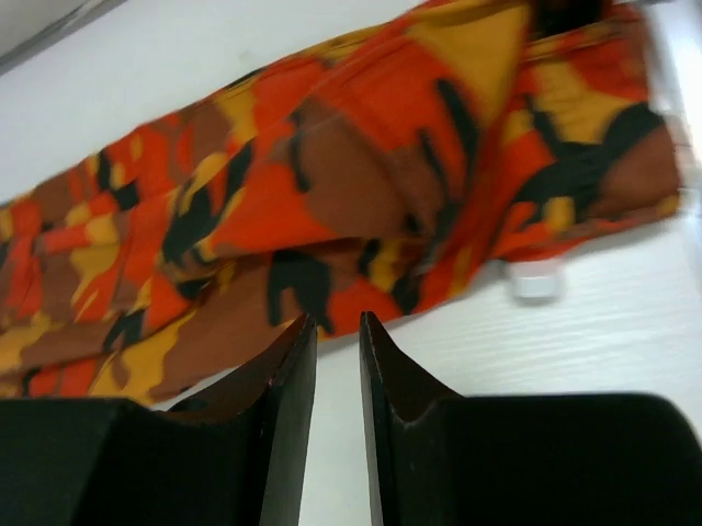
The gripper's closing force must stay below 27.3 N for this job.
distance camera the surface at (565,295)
around 0.258 metres
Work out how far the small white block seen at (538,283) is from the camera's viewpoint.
around 0.247 metres
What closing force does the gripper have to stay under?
It has to stay under 27.3 N.
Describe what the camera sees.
A crumpled piece of camouflage-patterned cloth lies across a white surface. Two dark gripper fingers reach in from the bottom of the view, and a small white object sits beside the fabric.
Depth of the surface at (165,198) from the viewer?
around 0.344 metres
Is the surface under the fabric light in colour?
Yes, it is white.
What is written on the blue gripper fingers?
The gripper fingers are black, not blue, and no writing can be seen on them.
